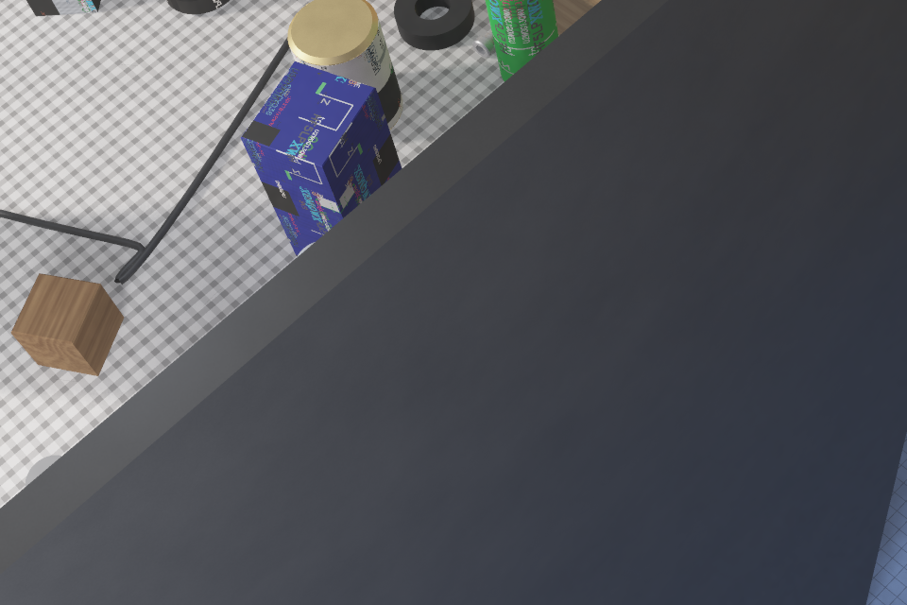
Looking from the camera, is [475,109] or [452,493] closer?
[475,109]

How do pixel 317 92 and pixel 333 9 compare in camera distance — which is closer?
pixel 317 92

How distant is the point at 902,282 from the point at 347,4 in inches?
18.89

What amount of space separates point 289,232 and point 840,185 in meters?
0.437

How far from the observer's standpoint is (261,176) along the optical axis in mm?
1020

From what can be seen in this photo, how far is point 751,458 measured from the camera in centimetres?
99.4

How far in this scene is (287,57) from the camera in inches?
50.58

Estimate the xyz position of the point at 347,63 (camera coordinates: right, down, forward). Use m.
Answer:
(-0.083, -0.186, 1.132)

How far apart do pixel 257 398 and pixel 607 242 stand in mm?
193

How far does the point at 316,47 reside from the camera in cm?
113.6

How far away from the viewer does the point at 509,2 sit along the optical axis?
1.122 meters

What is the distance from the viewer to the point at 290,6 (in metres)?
1.316

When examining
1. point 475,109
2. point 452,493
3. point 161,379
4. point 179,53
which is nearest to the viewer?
point 161,379

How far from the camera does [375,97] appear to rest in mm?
992

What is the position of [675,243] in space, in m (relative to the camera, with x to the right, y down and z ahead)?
(0.106, -0.028, 0.690)

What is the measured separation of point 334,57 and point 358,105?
6.32 inches

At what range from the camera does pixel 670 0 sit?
1.813 feet
